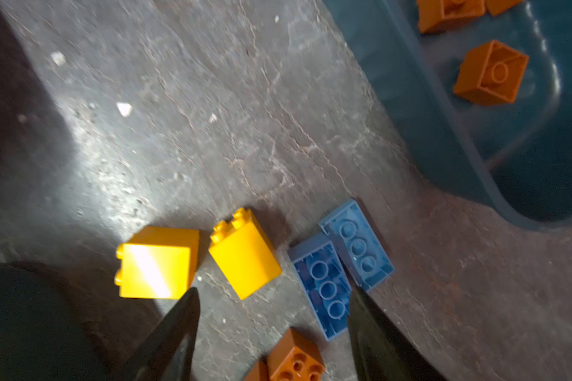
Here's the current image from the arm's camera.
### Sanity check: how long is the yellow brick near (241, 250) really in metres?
0.049

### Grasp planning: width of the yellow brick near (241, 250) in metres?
0.034

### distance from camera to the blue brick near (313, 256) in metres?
0.163

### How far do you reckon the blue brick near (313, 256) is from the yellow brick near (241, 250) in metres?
0.054

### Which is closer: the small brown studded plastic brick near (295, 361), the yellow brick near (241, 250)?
yellow brick

